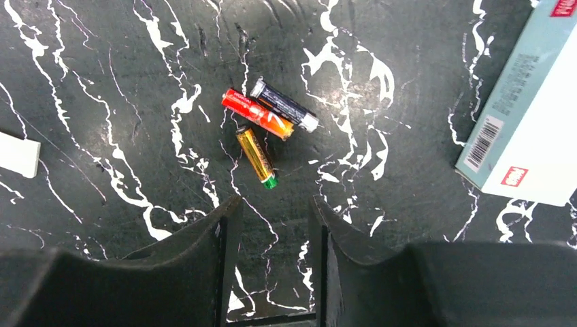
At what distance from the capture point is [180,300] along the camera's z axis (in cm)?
6.4

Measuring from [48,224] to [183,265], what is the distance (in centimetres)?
20.9

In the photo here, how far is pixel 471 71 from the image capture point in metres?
0.17

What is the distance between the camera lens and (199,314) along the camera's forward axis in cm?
7.8

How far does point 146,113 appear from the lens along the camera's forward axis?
0.17 m

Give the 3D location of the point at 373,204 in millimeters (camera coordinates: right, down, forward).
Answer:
(60, 27, 211)

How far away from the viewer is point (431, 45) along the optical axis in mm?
163

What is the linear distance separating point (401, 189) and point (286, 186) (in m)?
0.08

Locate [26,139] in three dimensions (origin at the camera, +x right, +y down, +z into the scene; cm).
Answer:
(-16.3, -1.7, 18.0)

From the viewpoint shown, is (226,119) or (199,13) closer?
(199,13)

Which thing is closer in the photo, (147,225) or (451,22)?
(451,22)

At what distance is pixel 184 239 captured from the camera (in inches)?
3.46

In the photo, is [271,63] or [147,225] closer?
[271,63]

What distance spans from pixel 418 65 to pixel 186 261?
0.527 ft

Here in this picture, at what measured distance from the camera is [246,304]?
0.843 feet

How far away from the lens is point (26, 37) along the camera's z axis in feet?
0.51

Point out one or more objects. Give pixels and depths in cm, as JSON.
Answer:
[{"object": "pale boxed pack", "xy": [524, 129], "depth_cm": 15.3}]

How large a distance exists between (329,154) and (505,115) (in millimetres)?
101
